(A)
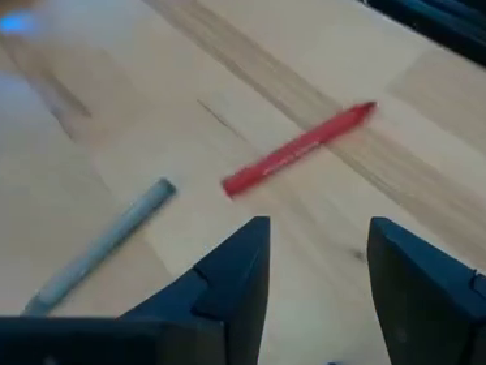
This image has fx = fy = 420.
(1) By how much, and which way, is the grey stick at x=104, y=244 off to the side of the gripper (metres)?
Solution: The sideways correction needed to align the end effector with the grey stick at x=104, y=244 is 0.094m to the left.
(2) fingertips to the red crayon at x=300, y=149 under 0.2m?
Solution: Yes.
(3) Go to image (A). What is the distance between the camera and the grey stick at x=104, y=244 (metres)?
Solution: The camera is separated from the grey stick at x=104, y=244 by 0.195m.
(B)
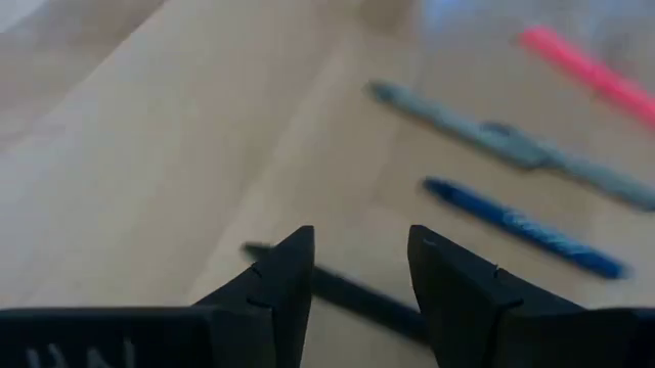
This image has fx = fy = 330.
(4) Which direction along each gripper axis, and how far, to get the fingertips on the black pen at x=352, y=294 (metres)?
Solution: In the end effector's own frame, reaching the black pen at x=352, y=294 takes a move of 0.002m to the left, 0.024m down and 0.006m forward.
